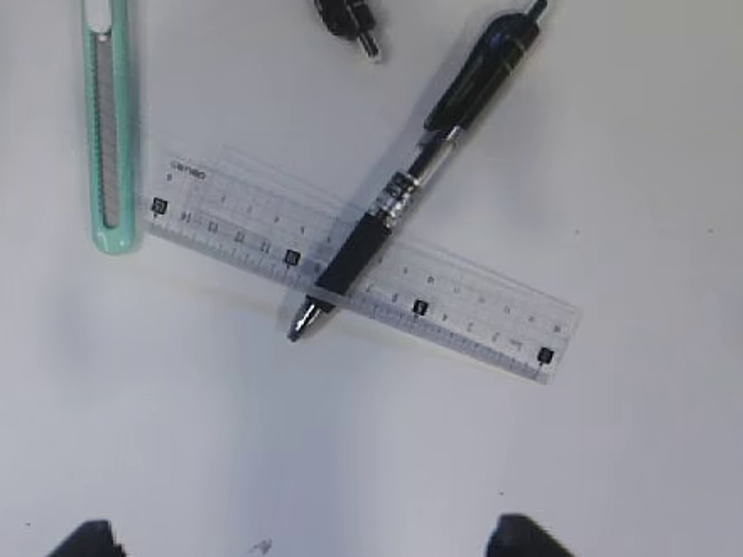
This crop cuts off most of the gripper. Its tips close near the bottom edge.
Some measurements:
Operator: alignment move for the blue pen at (412, 173) (inches)? Round it. Write numbers in words.
Robot: Right by two inches and up by one inch.
Operator: Along the line the hand is pointing, how far ahead of the fingertips does the blue pen at (412, 173) lie (inches)? Round it. Write numbers in words.
Robot: Eight inches.
